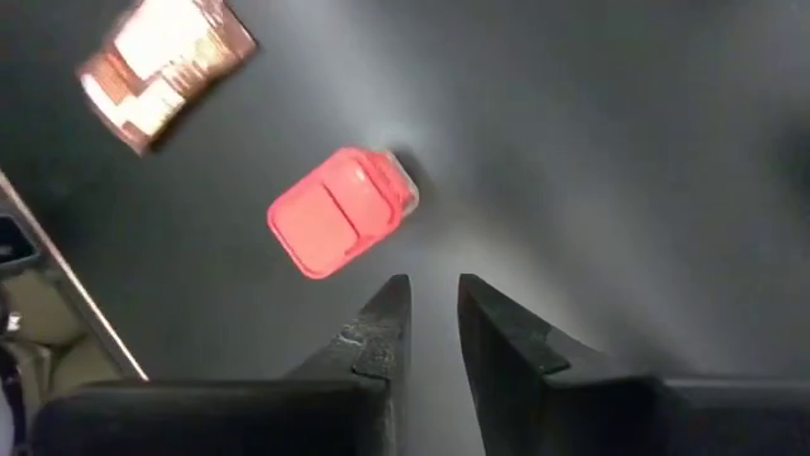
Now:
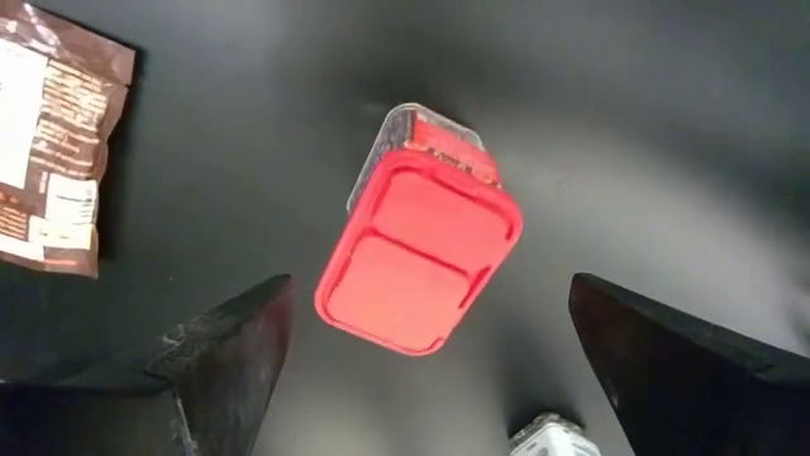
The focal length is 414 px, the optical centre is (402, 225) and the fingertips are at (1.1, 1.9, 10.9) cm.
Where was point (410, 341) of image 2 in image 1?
[306, 259]
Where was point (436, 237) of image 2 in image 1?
[352, 203]
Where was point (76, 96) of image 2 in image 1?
[209, 49]
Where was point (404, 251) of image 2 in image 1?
[332, 202]
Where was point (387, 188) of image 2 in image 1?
[343, 164]
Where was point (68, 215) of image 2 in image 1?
[156, 110]
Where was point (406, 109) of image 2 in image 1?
[383, 155]
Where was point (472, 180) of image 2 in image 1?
[386, 185]
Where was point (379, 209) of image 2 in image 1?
[332, 173]
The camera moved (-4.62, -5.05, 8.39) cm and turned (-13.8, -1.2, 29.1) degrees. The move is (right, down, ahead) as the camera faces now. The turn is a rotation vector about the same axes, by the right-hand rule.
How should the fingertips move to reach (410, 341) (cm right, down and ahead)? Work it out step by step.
In image 1: (306, 259)
Lens distortion: small
Without the rotation = (306, 259) rotated by (13.8, 1.2, -29.1) degrees = (319, 203)
Shift in y = 203 - 341 = -138 px
Pixels from centre = 203 - 225 = -22 px
Depth = (focal length * move down - pixels from centre * move ahead) / shift = (414 * (-5.05) - (-22) * 8.39) / (-138) = (-2090.7 - (-184.58)) / (-138) = -1906.12 / (-138) = 13.8 cm
Right of the camera = (x - centre x) * depth / focal length = (410 - 402) * 13.8 / 414 = 0.3 cm
Down from the camera = (y - centre y) * depth / focal length = (341 - 225) * 13.8 / 414 = 3.9 cm
From the fingertips = (right, down, depth) - fingertips = (0.3, 3.9, 13.8) - (1.1, 1.9, 10.9) = (-0.8, 2.0, 2.9) cm
Would the fingertips close on that exact spot? no
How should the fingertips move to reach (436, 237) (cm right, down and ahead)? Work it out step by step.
In image 1: (352, 203)
Lens distortion: small
Without the rotation = (352, 203) rotated by (13.8, 1.2, -29.1) degrees = (329, 131)
Shift in x = 329 - 436 = -107 px
Pixels from centre = 329 - 402 = -73 px
Depth = (focal length * move right - pixels from centre * move ahead) / shift = (414 * (-4.62) - (-73) * 8.39) / (-107) = (-1912.68 - (-612.47)) / (-107) = -1300.21 / (-107) = 12.2 cm
Right of the camera = (x - centre x) * depth / focal length = (436 - 402) * 12.2 / 414 = 1.0 cm
Down from the camera = (y - centre y) * depth / focal length = (237 - 225) * 12.2 / 414 = 0.4 cm
From the fingertips = (right, down, depth) - fingertips = (1.0, 0.4, 12.2) - (1.1, 1.9, 10.9) = (-0.1, -1.5, 1.3) cm
Would the fingertips close on that exact spot? no
